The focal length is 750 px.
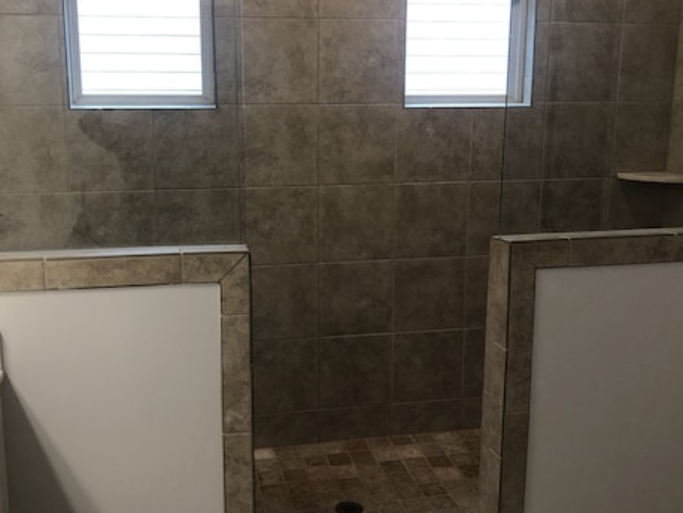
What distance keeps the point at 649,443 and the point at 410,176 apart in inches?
54.6

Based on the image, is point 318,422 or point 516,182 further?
point 318,422

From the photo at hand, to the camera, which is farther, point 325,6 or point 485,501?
point 325,6

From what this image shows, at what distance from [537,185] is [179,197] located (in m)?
1.05

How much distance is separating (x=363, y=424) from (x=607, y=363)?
1.39 meters

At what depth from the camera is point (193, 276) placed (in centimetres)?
186

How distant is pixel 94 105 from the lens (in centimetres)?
203

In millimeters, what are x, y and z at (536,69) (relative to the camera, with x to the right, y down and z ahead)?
(594, -573, 2314)

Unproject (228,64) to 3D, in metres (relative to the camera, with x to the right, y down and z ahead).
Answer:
(-0.33, -0.56, 2.15)

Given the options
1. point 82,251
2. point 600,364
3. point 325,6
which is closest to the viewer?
point 82,251

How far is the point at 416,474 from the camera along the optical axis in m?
3.05

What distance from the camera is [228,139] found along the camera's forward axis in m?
2.10

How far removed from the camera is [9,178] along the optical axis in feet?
6.53

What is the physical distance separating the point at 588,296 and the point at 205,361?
3.58 ft

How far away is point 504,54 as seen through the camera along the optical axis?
2950 mm

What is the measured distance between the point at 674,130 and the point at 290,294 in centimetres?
157

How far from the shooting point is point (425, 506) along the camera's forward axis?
2.82 metres

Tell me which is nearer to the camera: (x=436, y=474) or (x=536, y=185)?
(x=536, y=185)

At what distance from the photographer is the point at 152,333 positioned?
1.87 metres

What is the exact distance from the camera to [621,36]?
7.59 ft

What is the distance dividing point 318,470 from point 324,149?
4.32ft

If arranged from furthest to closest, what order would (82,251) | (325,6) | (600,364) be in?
(325,6) > (600,364) > (82,251)

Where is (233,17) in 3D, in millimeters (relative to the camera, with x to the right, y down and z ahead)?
(-325, -719, 2219)
